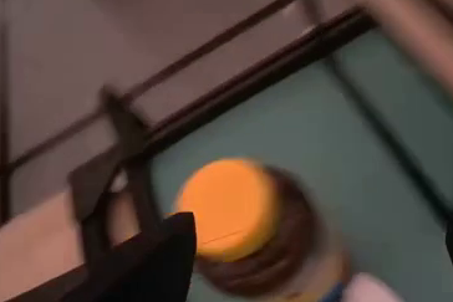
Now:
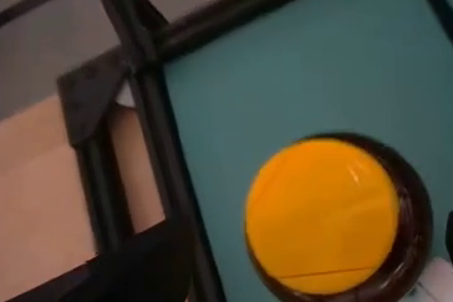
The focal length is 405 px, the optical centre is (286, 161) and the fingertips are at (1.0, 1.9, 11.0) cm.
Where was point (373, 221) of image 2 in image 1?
[257, 203]
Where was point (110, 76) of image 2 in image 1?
[106, 169]
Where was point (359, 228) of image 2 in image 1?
[248, 207]
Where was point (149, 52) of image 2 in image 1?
[137, 148]
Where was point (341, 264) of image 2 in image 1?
[237, 232]
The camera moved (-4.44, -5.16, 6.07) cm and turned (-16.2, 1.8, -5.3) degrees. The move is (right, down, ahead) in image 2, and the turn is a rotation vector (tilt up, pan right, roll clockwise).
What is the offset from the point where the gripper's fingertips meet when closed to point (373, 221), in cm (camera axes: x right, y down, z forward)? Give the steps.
Match in image 1: (257, 203)
Lens distortion: small
Without the rotation = (257, 203) rotated by (16.2, -1.8, 5.3) degrees = (245, 84)
Parallax in y = 84 - 221 = -137 px
Pixels from centre = 84 - 161 = -77 px
Depth = (focal length × move down - pixels from centre × move ahead) / parallax = (405 × (-5.16) - (-77) × 6.07) / (-137) = (-2089.8 - (-467.39)) / (-137) = -1622.41 / (-137) = 11.8 cm
Right of the camera = (x - centre x) × depth / focal length = (373 - 286) × 11.8 / 405 = 2.5 cm
Down from the camera = (y - centre y) × depth / focal length = (221 - 161) × 11.8 / 405 = 1.7 cm
Offset = (right, down, depth) - fingertips = (2.5, 1.7, 11.8) - (1.0, 1.9, 11.0) = (1.5, -0.2, 0.8) cm
Between the fingers? maybe
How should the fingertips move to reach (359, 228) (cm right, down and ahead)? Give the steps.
Match in image 1: (248, 207)
Lens distortion: small
Without the rotation = (248, 207) rotated by (16.2, -1.8, 5.3) degrees = (236, 87)
Parallax in y = 87 - 228 = -141 px
Pixels from centre = 87 - 161 = -74 px
Depth = (focal length × move down - pixels from centre × move ahead) / parallax = (405 × (-5.16) - (-74) × 6.07) / (-141) = (-2089.8 - (-449.18)) / (-141) = -1640.62 / (-141) = 11.6 cm
Right of the camera = (x - centre x) × depth / focal length = (359 - 286) × 11.6 / 405 = 2.1 cm
Down from the camera = (y - centre y) × depth / focal length = (228 - 161) × 11.6 / 405 = 1.9 cm
Offset = (right, down, depth) - fingertips = (2.1, 1.9, 11.6) - (1.0, 1.9, 11.0) = (1.1, 0.0, 0.6) cm
Between the fingers? maybe
